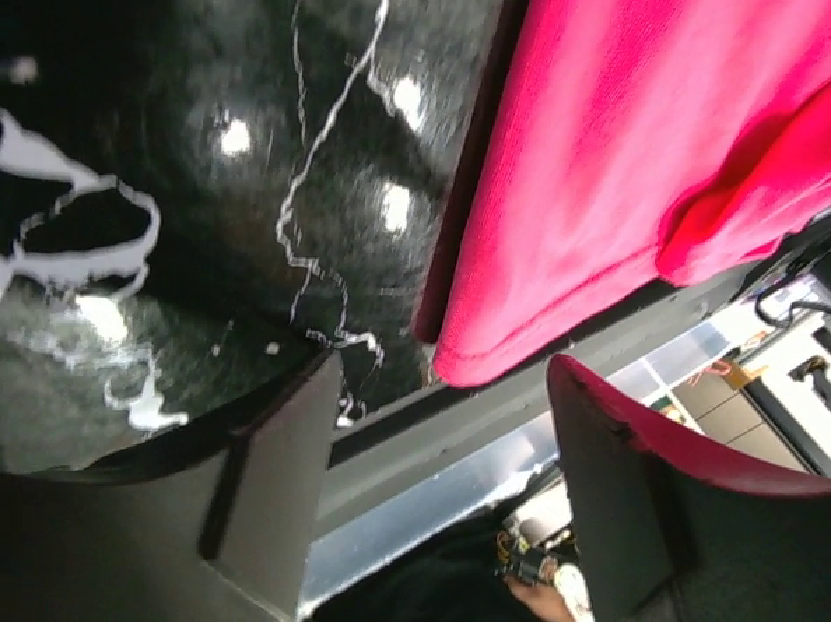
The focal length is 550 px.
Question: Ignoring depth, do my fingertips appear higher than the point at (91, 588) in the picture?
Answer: Yep.

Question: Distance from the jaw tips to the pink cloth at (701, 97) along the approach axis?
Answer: About 44 millimetres.

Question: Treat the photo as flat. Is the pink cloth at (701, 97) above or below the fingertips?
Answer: Above.

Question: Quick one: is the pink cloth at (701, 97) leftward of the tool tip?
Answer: Nope.

